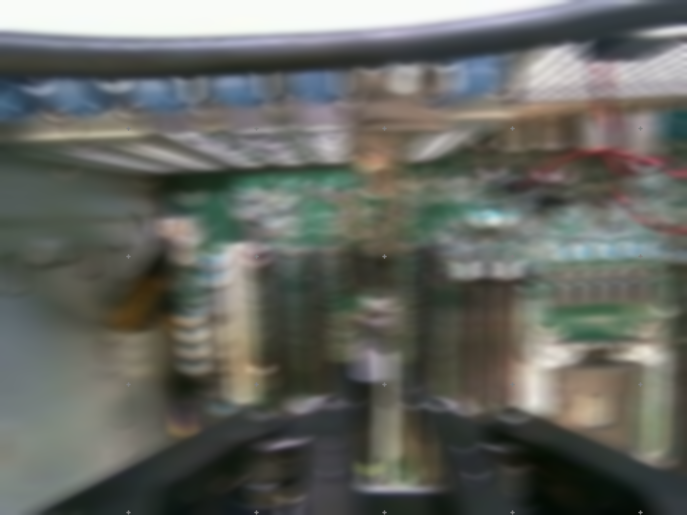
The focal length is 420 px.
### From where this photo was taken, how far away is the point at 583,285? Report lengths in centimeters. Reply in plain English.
It's roughly 22.8 cm from the lens.

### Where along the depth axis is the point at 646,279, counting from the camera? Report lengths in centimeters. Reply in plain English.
It's roughly 23.0 cm from the lens.

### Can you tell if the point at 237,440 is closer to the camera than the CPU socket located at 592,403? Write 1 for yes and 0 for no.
1

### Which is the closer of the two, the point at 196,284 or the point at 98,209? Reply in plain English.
the point at 98,209

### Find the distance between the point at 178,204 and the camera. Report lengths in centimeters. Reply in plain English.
I'd estimate 23.0 cm.

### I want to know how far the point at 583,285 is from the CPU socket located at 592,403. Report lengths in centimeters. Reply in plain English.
Around 6.9 cm, point to point.

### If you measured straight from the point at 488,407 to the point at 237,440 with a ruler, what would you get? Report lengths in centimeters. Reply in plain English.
Somewhere around 18.4 cm.

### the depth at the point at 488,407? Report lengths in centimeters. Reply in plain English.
Close to 23.7 cm.

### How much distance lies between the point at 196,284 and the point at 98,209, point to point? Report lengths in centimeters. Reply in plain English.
They're about 7.1 cm apart.

